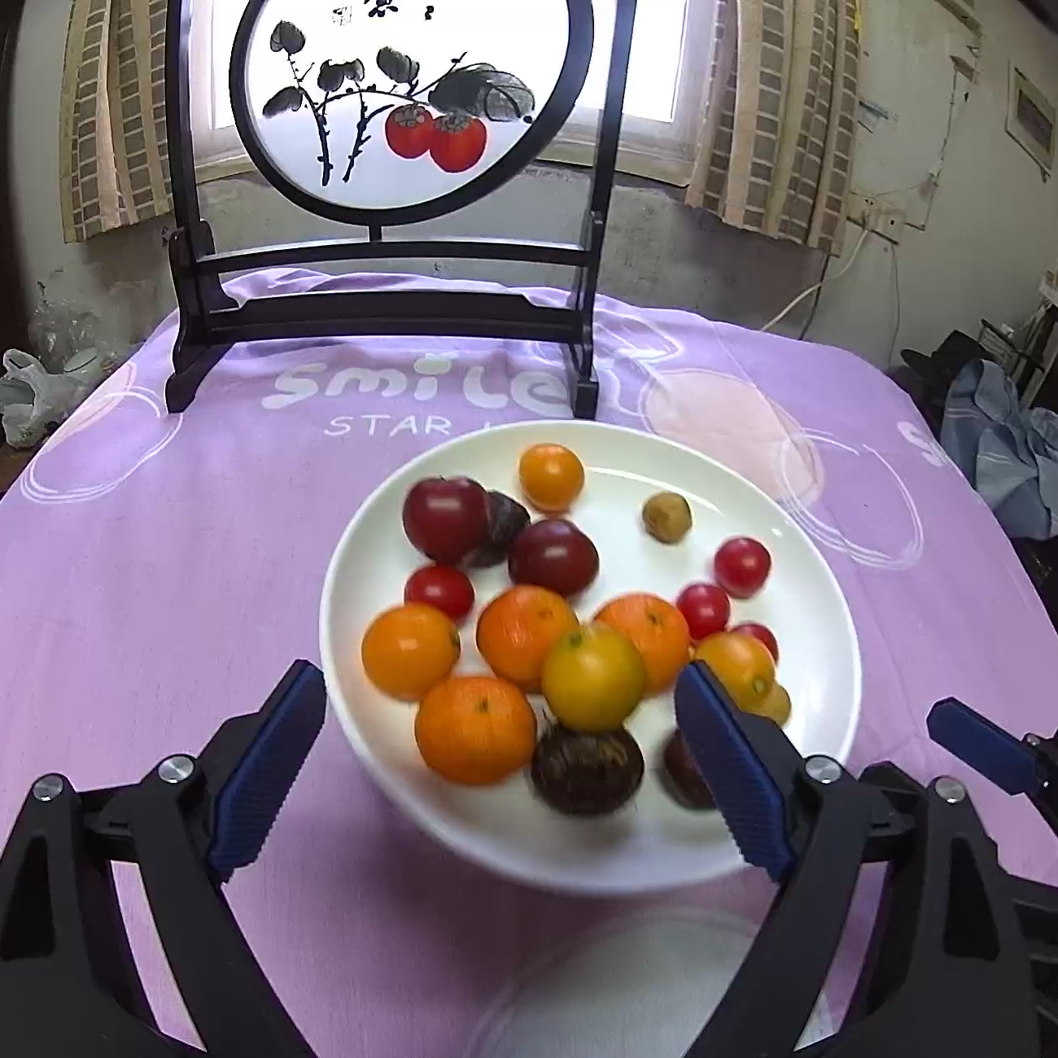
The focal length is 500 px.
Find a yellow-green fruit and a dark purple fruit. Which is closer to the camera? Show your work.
Yellow-green fruit: pixel (594, 674), depth ≈ 15.8 cm
Dark purple fruit: pixel (508, 516), depth ≈ 24.5 cm
Depths: 15.8 < 24.5
Answer: yellow-green fruit
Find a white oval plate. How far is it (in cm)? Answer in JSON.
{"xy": [653, 842], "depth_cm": 15.9}
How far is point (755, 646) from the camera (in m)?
0.17
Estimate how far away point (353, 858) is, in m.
0.16
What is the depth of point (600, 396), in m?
0.39
